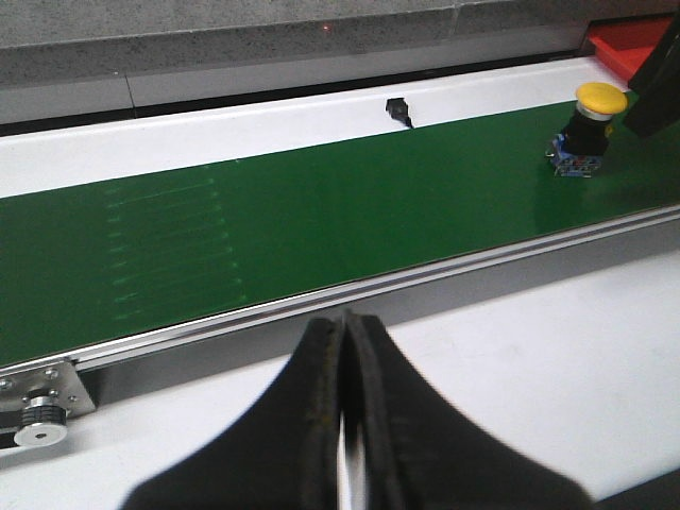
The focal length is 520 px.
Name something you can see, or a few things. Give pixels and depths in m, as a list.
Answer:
- pale table [509,351]: 0.405 m
- yellow button [585,133]: 0.414 m

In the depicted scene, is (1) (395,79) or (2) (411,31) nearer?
(2) (411,31)

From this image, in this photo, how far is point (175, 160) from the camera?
0.534m

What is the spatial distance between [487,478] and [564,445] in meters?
0.345

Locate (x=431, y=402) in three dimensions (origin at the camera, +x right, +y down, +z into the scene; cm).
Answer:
(1.4, 2.7, 8.1)

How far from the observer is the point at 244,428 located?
0.240 ft

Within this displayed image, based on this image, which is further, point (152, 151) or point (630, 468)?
point (152, 151)

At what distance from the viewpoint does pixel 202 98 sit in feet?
1.947

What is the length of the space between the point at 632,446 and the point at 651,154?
250mm

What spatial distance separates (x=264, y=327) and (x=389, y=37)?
37.3 cm

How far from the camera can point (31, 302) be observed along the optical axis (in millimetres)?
332

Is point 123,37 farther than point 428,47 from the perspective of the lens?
No

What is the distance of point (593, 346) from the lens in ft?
1.339

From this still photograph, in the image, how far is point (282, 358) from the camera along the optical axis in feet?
1.285

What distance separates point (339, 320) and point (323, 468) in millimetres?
52

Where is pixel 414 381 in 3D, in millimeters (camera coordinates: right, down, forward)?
(13, 25, 88)

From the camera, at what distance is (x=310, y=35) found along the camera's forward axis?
0.568 meters

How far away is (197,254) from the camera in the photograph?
365 millimetres
